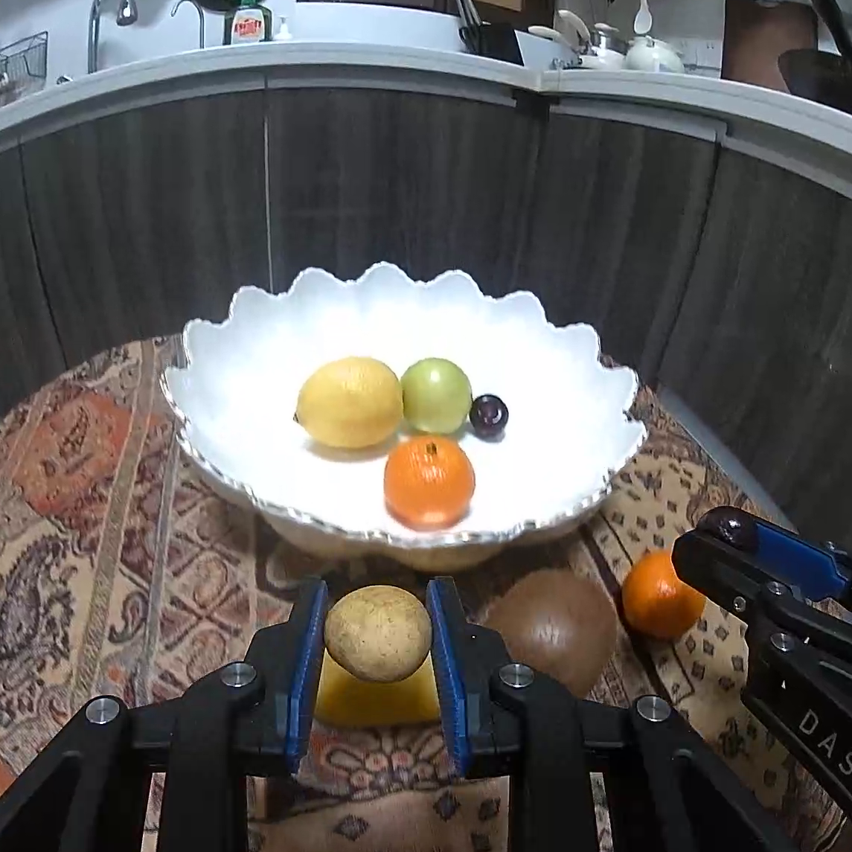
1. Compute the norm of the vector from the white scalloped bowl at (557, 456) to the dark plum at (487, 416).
5.2 centimeters
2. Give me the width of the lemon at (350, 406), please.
5.9 centimeters
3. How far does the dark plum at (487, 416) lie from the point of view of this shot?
28.1 centimeters
